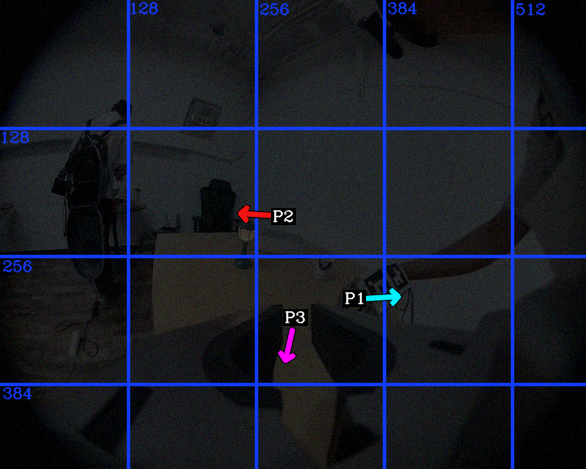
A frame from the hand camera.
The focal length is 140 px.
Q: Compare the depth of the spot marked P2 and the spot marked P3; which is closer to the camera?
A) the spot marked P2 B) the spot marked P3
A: B
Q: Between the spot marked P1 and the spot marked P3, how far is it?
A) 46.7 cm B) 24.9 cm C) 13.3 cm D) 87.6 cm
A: B
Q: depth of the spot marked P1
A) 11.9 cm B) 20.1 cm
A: B
